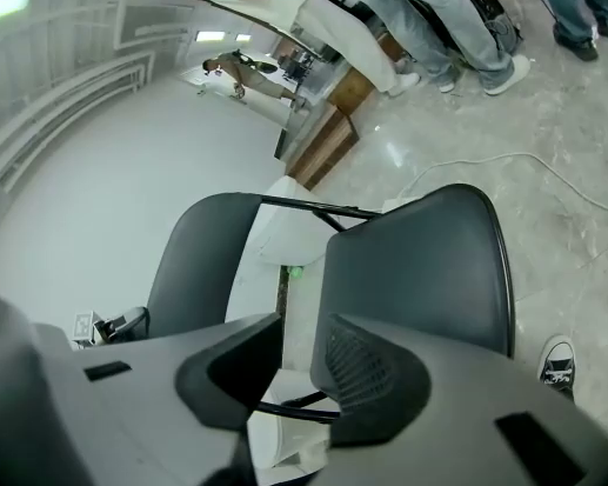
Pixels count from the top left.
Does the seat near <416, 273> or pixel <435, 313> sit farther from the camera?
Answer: The seat near <416, 273> is the more distant one.
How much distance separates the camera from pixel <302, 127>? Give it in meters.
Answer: Its depth is about 1.813 m.
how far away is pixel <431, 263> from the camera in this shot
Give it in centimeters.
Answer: The camera is 25.3 cm from pixel <431, 263>.
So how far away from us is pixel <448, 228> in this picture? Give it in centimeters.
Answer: 23.8 cm, roughly.
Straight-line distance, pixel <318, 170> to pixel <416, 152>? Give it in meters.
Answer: Best guess: 0.938 m.
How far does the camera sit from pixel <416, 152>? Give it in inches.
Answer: The depth is 29.7 in.
